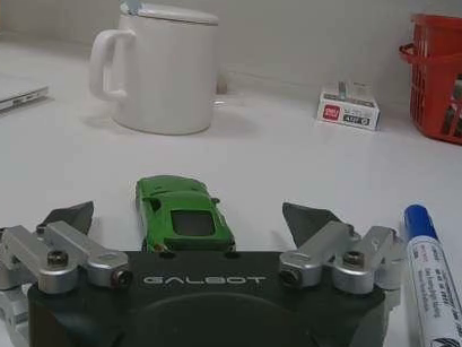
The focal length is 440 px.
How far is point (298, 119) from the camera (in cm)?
44.8
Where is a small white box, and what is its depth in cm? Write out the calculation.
Location: (347, 103)
Endpoints: (319, 98), (378, 109)
Apparent span = √((378 − 319)² + (109 − 98)²) = 60 px
True span ≈ 5.6 cm
Distance = focal length × true span ÷ apparent span = 440 × 5.6 ÷ 60 = 41.1 cm
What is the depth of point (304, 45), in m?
0.618
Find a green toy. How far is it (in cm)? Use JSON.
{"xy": [181, 216], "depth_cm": 18.9}
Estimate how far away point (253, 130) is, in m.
0.393
